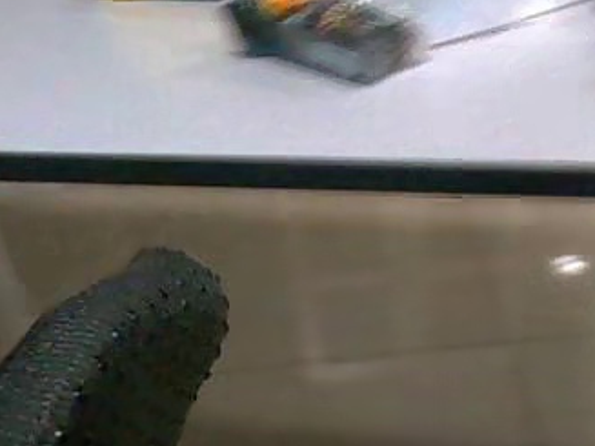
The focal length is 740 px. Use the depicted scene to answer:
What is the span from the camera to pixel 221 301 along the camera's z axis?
4.24 inches

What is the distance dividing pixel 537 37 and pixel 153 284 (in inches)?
14.00

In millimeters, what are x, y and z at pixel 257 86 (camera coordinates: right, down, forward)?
(-19, -68, 379)

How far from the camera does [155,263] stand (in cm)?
9.6

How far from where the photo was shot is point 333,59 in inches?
14.58

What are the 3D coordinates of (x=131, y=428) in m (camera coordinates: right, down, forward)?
(-0.016, 0.021, 0.079)

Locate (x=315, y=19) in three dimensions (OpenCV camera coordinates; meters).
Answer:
(0.010, -0.103, 0.377)

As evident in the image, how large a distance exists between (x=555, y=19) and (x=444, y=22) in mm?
74

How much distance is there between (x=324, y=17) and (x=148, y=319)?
1.030 feet

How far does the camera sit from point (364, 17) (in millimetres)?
370

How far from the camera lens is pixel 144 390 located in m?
0.082

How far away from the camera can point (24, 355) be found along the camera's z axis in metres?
0.075

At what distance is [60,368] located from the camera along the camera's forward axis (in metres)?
0.073

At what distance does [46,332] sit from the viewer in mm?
78

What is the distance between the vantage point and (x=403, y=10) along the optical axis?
0.391 meters
